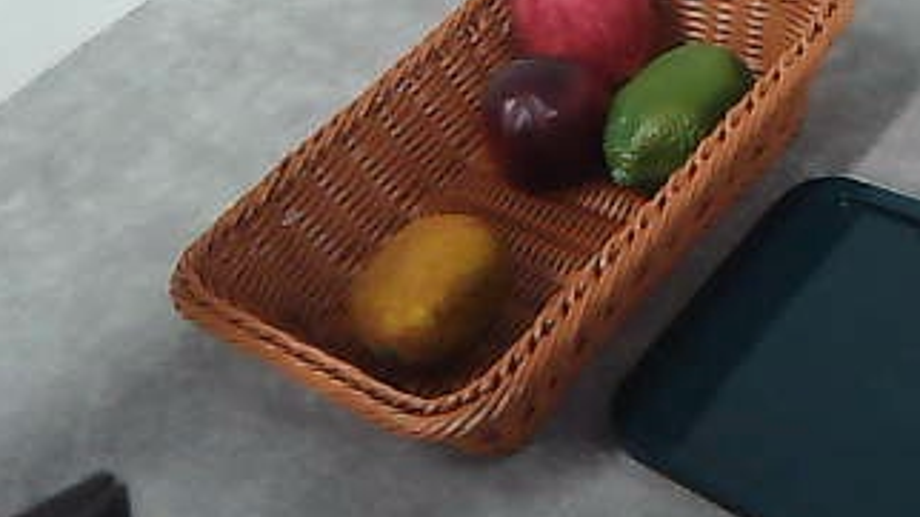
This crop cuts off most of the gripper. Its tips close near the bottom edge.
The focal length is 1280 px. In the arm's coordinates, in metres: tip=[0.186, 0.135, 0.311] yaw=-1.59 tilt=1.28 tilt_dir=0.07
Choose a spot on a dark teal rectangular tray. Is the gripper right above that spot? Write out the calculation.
Dark teal rectangular tray: at (895, 384)
Spot straight below the gripper: below the image
Gap right in the image ≈ 0.033 m
Gap up in the image ≈ 0.260 m
Image right, in the arm's axes = (cos(yaw), sin(yaw)) = (cos(-1.59), sin(-1.59)) = (-0.019, -1.000)
Image up, in the arm's axes = (-sin(yaw), cos(yaw)) = (1.000, -0.019)
Move = gap right × image right + gap up × image up = 0.033 × (-0.019, -1.000) + 0.260 × (1.000, -0.019) = (0.259, -0.038) m
Target = tip + move = (0.186, 0.135) + (0.259, -0.038) = (0.445, 0.097) m
Distance to move = √(0.259² + (-0.038)²) = 0.262 m
Lined up (within 0.02 m)? 0.262 ≥ 0.02, so no
